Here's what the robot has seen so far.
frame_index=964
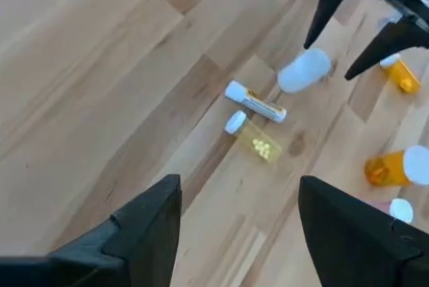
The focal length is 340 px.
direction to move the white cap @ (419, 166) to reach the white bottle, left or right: left
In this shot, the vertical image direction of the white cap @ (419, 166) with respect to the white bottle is down.
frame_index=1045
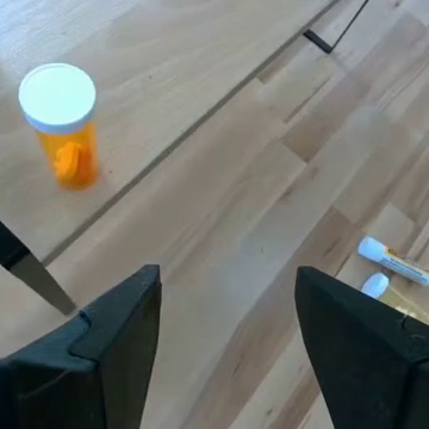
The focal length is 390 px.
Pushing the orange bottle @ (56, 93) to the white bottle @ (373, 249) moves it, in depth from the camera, farther
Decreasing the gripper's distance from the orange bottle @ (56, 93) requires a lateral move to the left.
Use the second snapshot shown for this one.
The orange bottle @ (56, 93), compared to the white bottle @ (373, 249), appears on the left side in the image.
